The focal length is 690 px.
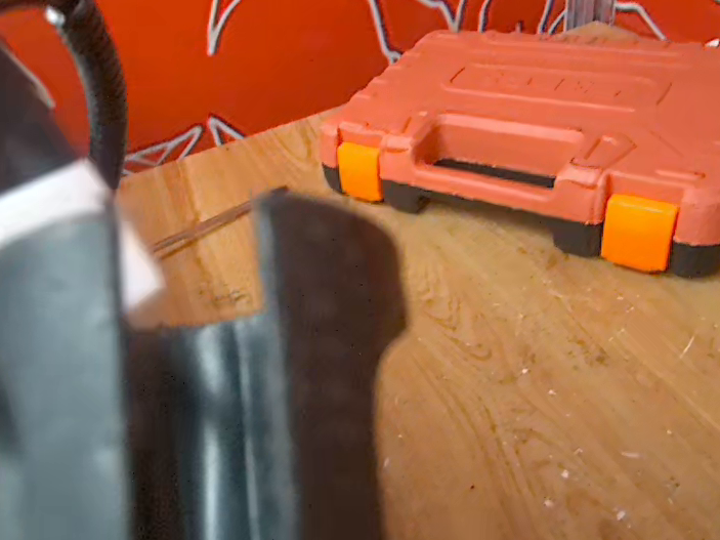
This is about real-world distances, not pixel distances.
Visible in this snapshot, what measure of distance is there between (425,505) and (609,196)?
209mm

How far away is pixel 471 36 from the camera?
2.045 ft

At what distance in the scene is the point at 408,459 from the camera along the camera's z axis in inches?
14.23

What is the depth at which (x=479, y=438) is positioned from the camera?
37.0cm

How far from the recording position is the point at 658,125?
1.558ft

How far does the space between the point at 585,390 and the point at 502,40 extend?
32.2 cm

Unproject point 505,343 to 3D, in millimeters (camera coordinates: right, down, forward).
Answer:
(77, 39, 420)

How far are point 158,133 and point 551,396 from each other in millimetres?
462

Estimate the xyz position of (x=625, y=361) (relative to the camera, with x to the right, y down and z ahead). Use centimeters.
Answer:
(13.4, 4.5, 40.5)

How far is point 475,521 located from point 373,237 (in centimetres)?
29.4

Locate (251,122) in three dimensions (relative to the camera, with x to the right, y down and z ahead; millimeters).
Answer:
(-119, -145, 714)

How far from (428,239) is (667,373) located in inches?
6.63

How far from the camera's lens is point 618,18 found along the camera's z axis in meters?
0.785

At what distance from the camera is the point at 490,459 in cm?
35.9

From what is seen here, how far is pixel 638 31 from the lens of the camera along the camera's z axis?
76.3 centimetres

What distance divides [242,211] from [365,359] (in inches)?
19.83

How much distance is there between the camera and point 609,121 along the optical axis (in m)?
0.485

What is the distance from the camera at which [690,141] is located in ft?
1.489
